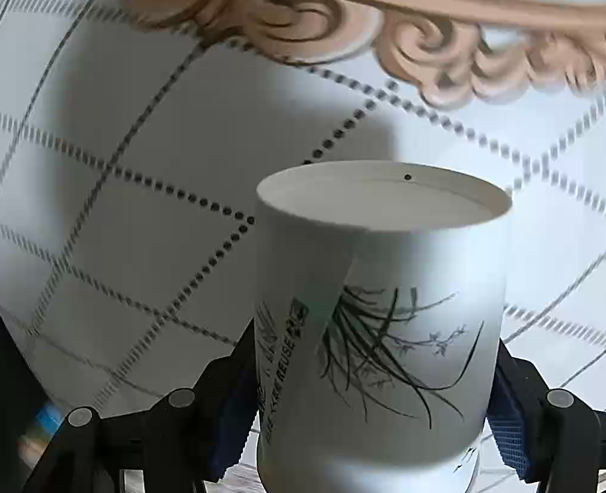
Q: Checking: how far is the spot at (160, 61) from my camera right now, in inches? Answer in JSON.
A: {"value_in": 5}
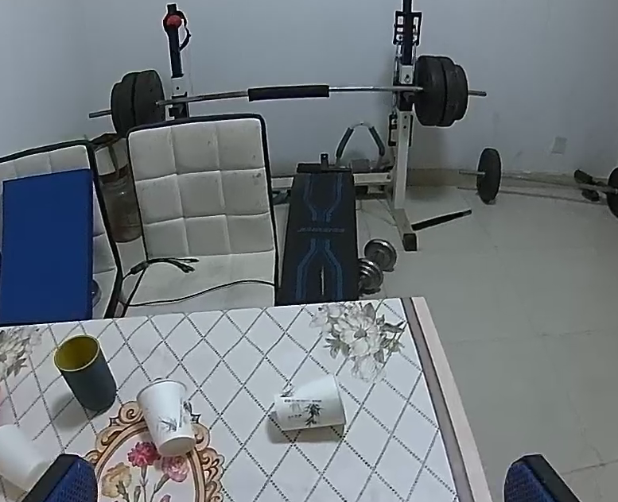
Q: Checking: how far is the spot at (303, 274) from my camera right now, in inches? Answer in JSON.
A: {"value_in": 75}
